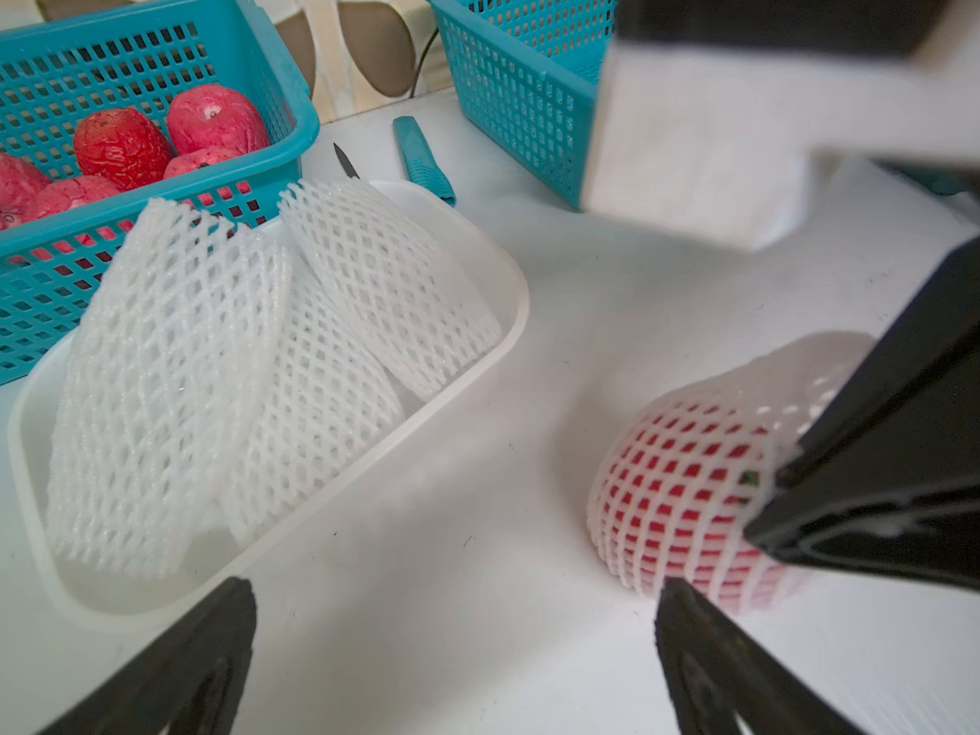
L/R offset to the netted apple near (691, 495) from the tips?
8.2 centimetres right
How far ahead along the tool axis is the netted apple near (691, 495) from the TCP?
roughly 4.6 centimetres
